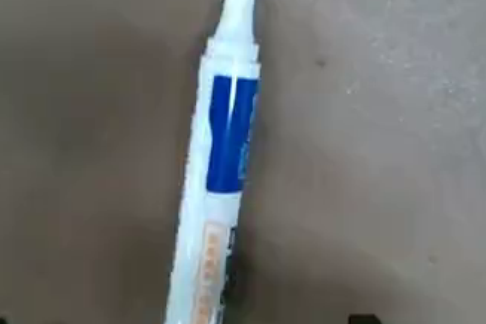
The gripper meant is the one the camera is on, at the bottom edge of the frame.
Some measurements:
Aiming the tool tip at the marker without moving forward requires 0.8 centimeters right and 3.9 centimeters up.
